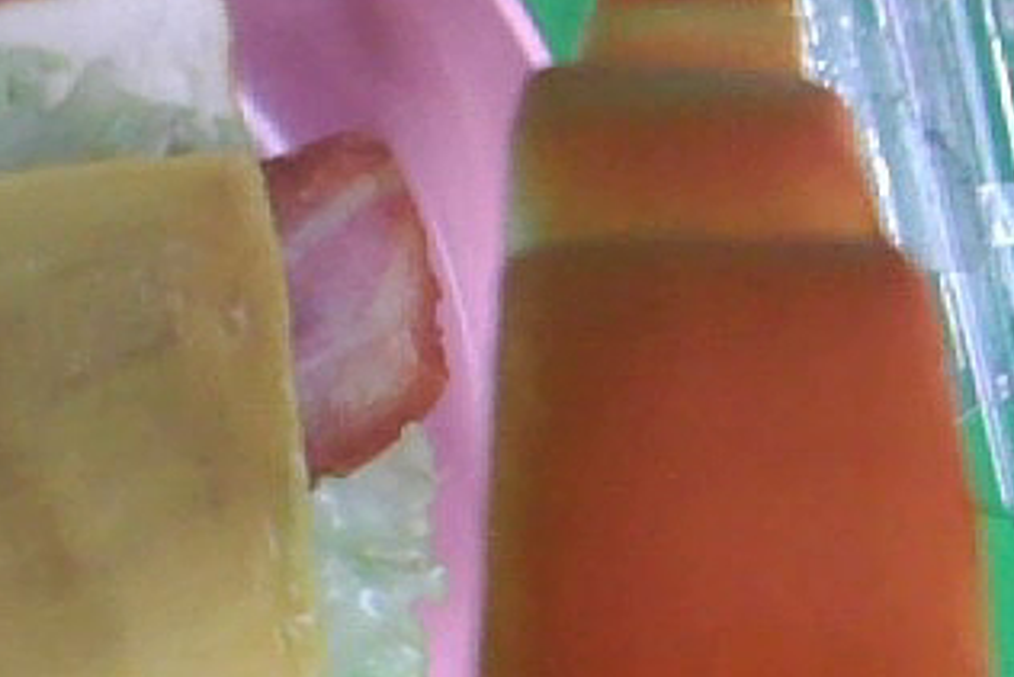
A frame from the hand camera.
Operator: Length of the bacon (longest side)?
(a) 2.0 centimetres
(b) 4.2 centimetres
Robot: (b)
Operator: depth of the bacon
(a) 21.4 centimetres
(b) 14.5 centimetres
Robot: (a)
